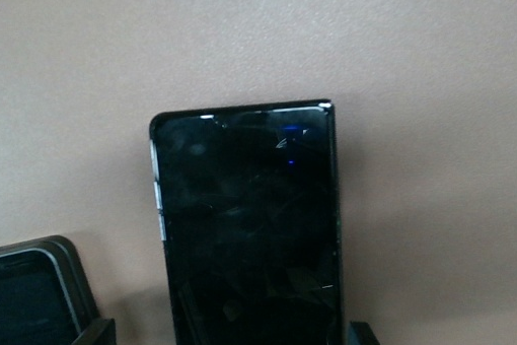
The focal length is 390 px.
[request] Which is horizontally closer to the left edge of the image, the small black phone near (9,305) or the long slim black phone near (246,176)?
[a] the long slim black phone
[b] the small black phone
[reply] b
[request] Would moving the small black phone near (9,305) rightward in the camera view bring it horizontally closer to the long slim black phone near (246,176)?
[a] no
[b] yes
[reply] b
